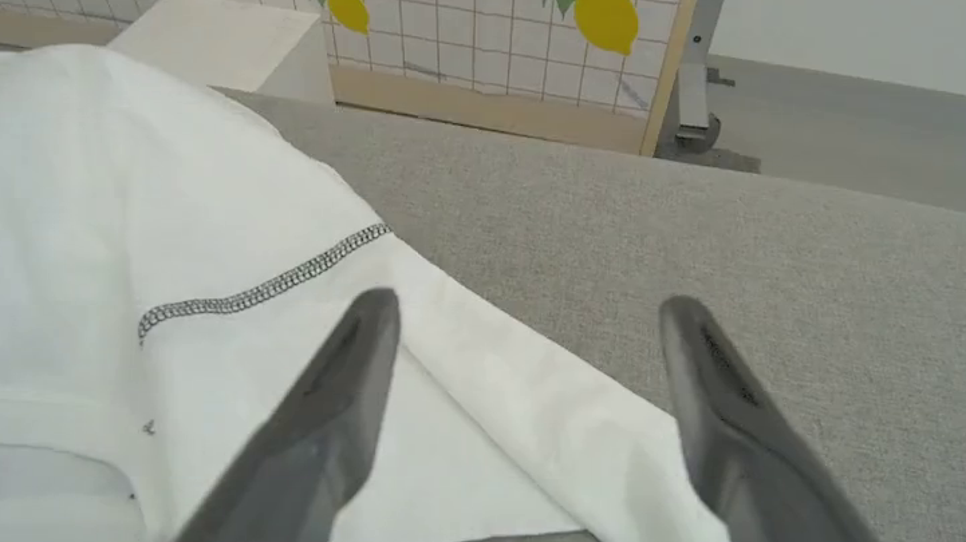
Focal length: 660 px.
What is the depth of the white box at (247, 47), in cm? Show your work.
Physical size ≈ 24.6 cm
Endpoints: (128, 28), (327, 61)
Size in the image = √((327 − 128)² + (61 − 28)²) = 202 px
Depth = focal length × physical size ÷ size in the image = 660 × 24.6 ÷ 202 = 80.4 cm
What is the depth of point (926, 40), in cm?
89.2
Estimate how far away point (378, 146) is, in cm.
36.7
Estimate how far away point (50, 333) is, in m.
0.239
